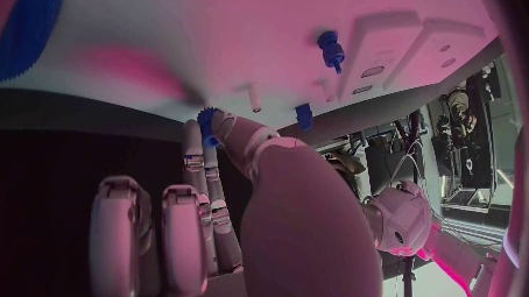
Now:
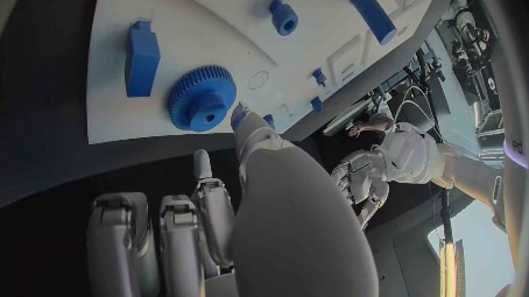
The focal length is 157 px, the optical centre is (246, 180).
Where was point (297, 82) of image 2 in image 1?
[284, 38]
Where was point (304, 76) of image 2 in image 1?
[302, 33]
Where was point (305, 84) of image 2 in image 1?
[298, 60]
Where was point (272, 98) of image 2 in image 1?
[218, 53]
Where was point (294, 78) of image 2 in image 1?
[278, 19]
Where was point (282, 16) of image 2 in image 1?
moved
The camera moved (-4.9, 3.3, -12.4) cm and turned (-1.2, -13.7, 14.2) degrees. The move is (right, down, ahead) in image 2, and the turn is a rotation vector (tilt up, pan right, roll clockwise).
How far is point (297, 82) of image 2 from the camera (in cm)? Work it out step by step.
In image 1: (284, 38)
Lens distortion: too large to triangulate
Depth by eye ≈ 19.8 cm
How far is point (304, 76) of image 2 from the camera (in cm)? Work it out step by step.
In image 1: (302, 33)
Lens distortion: too large to triangulate
Depth by eye ≈ 19.3 cm
